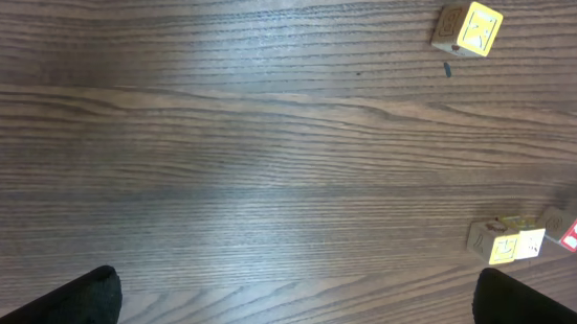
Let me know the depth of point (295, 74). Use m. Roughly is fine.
~0.25 metres
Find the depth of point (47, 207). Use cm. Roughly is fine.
~23 centimetres
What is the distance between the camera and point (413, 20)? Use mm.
~255 millimetres
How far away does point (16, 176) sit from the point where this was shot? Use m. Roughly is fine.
~0.22 metres
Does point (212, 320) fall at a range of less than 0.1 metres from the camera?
nope
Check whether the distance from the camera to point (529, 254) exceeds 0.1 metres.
yep
